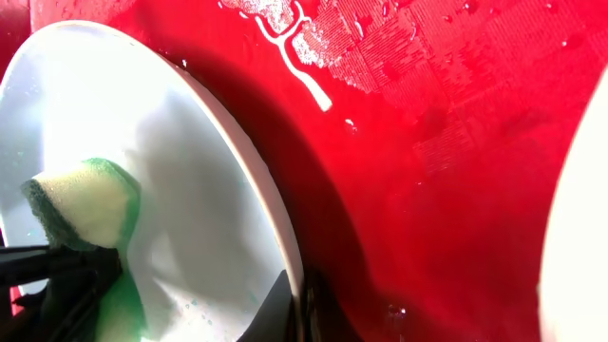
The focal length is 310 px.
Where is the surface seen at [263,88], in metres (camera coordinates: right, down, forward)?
(-0.012, -0.025, 0.094)

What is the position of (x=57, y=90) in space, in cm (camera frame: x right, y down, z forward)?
(-11.0, -3.6, 13.7)

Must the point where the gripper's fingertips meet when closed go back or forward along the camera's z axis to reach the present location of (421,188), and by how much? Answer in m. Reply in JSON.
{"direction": "back", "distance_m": 0.018}

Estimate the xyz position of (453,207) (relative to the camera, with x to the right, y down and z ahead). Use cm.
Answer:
(3.7, 0.9, 7.4)

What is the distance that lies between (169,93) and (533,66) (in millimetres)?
105

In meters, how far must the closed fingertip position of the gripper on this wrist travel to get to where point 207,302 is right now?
0.047

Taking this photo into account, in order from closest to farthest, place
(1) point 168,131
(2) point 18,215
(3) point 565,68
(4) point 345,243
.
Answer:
(3) point 565,68 < (4) point 345,243 < (1) point 168,131 < (2) point 18,215

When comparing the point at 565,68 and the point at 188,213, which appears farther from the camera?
the point at 188,213

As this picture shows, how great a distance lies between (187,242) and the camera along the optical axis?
0.390 ft

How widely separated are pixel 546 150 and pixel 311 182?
0.057 m

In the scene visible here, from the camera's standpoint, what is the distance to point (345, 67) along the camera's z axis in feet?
0.266

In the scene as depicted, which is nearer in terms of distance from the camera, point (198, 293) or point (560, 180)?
point (560, 180)

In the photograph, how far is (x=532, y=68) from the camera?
6.2 centimetres

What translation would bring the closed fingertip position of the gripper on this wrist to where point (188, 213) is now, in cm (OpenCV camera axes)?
(-4.2, -1.8, 2.1)

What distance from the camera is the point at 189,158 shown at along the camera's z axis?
11.0 cm

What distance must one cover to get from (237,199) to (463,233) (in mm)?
67

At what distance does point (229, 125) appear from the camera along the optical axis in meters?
0.095

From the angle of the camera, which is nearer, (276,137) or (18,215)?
(276,137)

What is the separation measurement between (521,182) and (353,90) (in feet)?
0.144

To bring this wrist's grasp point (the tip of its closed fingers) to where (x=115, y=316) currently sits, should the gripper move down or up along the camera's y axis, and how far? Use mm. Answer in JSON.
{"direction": "down", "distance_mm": 31}

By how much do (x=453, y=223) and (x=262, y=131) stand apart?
6.0 cm

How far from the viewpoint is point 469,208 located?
0.238 feet

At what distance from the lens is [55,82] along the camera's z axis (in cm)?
13.5

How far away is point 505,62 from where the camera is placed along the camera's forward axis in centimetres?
6.4

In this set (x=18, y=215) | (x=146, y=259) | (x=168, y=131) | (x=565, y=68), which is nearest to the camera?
(x=565, y=68)

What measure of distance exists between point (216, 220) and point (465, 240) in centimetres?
7.8

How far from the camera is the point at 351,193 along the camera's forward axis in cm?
8.6
